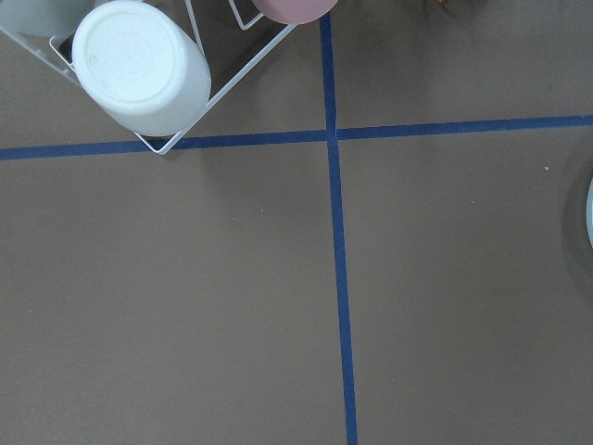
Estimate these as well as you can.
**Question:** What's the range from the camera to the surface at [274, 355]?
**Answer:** I'd say 39.2 centimeters.

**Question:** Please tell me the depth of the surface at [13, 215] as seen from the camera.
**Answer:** Roughly 37.7 centimeters from the viewpoint.

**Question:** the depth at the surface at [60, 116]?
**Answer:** About 37.7 centimeters.

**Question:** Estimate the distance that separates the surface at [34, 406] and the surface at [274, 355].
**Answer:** Looks like 21.9 centimeters.

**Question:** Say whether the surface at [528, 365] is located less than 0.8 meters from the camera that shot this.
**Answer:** yes

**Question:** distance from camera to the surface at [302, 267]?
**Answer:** Looks like 39.1 centimeters.

